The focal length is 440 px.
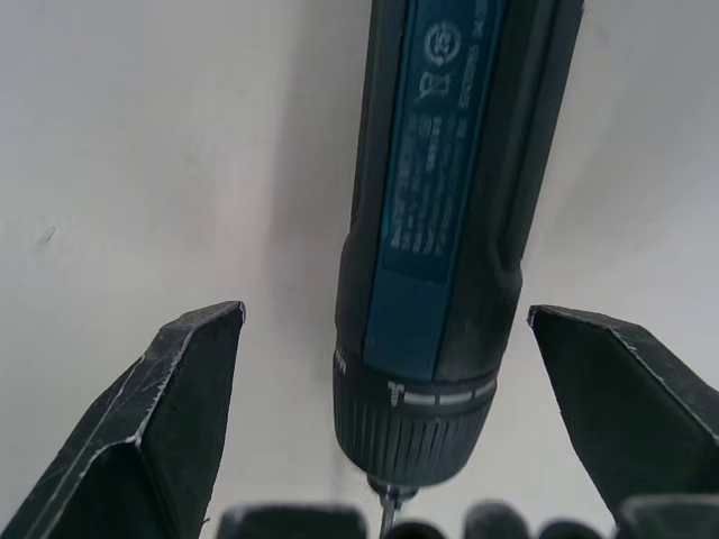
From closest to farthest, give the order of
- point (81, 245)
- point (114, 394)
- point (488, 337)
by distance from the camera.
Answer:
point (114, 394), point (488, 337), point (81, 245)

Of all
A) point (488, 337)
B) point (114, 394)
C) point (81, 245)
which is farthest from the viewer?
point (81, 245)

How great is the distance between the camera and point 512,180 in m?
0.07

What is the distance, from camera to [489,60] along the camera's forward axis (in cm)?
6.5

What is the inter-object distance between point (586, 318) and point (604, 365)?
0.01 m

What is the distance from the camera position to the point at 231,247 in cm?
10.4

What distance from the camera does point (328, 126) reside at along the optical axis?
0.306 feet

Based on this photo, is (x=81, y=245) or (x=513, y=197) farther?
(x=81, y=245)

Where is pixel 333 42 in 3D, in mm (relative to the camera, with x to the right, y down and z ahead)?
(-6, -44, 86)

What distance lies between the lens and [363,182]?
0.261 feet

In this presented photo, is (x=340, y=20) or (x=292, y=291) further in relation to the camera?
(x=292, y=291)

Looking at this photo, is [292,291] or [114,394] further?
[292,291]

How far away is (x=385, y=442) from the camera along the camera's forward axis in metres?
0.10

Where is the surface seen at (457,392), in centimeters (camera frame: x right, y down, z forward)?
(1.9, 2.5, 8.8)

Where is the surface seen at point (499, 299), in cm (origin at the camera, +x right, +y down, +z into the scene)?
(2.5, 0.6, 8.1)

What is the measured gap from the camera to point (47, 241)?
4.13 inches

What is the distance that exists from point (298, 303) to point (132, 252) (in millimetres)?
43

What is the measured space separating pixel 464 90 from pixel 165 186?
0.07 metres

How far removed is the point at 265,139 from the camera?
0.09 meters

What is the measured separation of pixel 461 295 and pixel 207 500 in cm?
5.6

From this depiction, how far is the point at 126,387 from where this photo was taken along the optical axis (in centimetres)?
6.3

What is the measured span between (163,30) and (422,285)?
0.07m

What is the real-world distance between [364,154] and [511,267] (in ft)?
0.11
